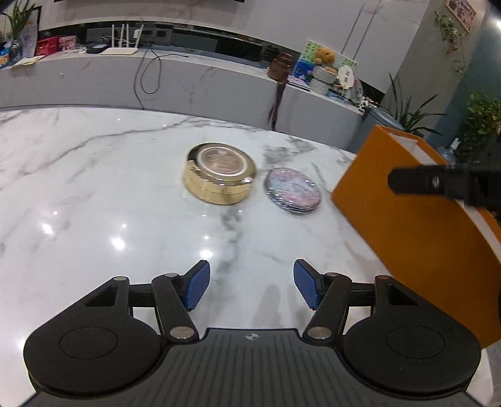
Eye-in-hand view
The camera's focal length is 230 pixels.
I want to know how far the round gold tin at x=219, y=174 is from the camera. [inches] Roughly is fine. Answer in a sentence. The depth of the round gold tin at x=219, y=174 is 9 in.
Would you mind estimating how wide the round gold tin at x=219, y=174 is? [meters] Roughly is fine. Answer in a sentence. To grasp the round gold tin at x=219, y=174, the gripper must open about 0.07 m.
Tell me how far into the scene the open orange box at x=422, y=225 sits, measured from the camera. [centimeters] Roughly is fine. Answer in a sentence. Measured from the camera, the open orange box at x=422, y=225 is 19 cm away.
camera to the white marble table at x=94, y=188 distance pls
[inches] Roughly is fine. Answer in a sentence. Seen from the camera, the white marble table at x=94, y=188 lies at a depth of 8 in.
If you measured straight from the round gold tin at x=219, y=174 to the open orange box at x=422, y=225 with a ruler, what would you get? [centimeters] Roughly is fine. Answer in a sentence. The Euclidean distance from the round gold tin at x=219, y=174 to the open orange box at x=422, y=225 measures 21 cm.
